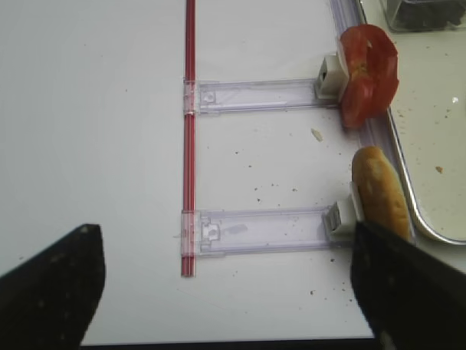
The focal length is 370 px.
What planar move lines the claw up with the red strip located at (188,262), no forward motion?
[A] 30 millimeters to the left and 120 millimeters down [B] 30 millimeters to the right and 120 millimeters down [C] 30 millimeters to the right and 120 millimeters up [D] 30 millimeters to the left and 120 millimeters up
[A] 30 millimeters to the left and 120 millimeters down
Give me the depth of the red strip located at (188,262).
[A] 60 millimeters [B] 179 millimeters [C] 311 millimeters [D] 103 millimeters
[C] 311 millimeters
